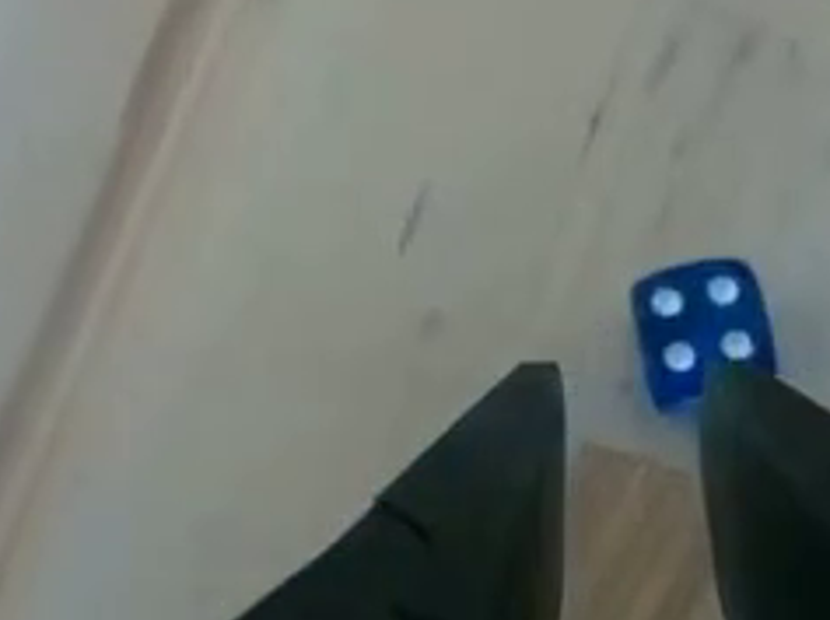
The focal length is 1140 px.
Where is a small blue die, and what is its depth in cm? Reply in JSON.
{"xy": [698, 302], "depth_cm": 12.6}
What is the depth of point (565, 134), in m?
0.14
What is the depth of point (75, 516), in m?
0.14
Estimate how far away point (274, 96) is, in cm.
15.0
